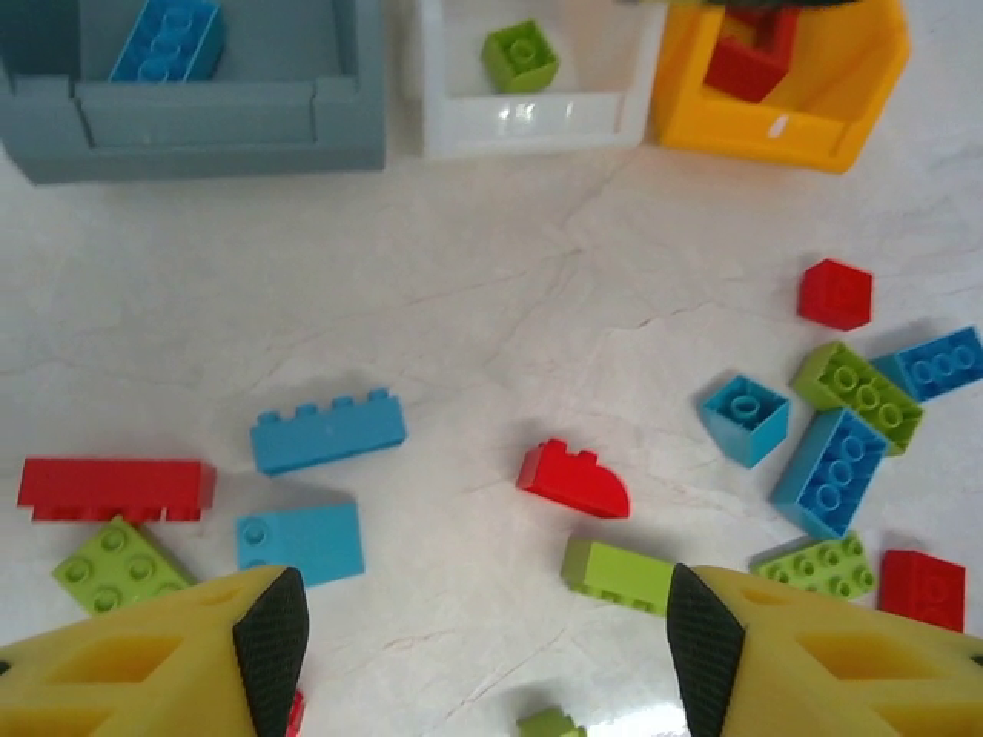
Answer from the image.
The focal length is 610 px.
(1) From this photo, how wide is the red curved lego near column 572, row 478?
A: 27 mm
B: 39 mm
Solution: A
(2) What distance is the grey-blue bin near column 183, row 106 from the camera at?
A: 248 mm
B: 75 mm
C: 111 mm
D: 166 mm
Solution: A
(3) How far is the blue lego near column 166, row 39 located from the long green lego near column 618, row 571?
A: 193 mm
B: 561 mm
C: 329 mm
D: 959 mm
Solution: C
